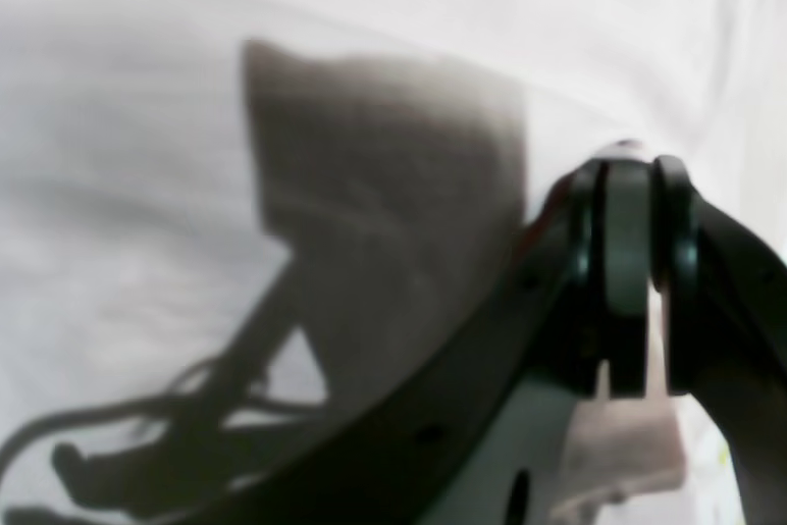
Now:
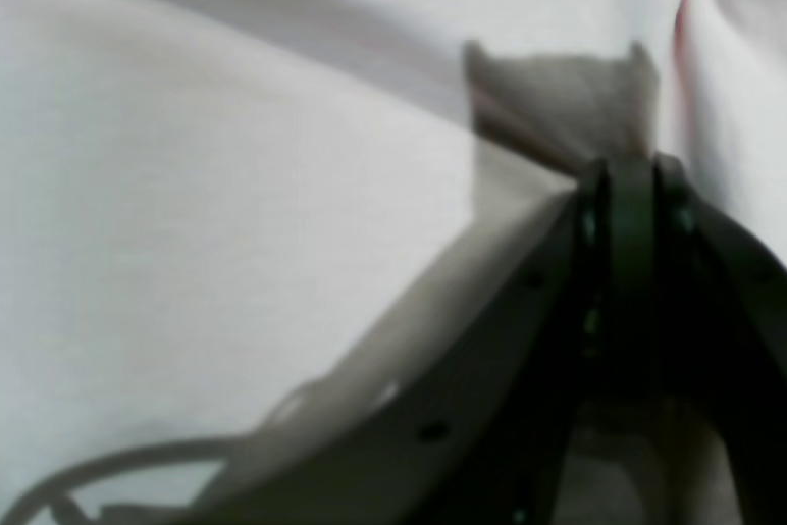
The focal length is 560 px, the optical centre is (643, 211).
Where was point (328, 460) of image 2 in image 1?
on the gripper
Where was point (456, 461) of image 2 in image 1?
on the gripper
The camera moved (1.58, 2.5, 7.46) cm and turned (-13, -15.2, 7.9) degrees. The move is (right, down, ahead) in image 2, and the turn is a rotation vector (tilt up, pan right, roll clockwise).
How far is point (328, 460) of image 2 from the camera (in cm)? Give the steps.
Match in image 1: it moves with the camera, so can't triangulate
Depth ≈ 5.3 cm
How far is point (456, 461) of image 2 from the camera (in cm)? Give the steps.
Match in image 1: it moves with the camera, so can't triangulate
Depth ≈ 5.3 cm
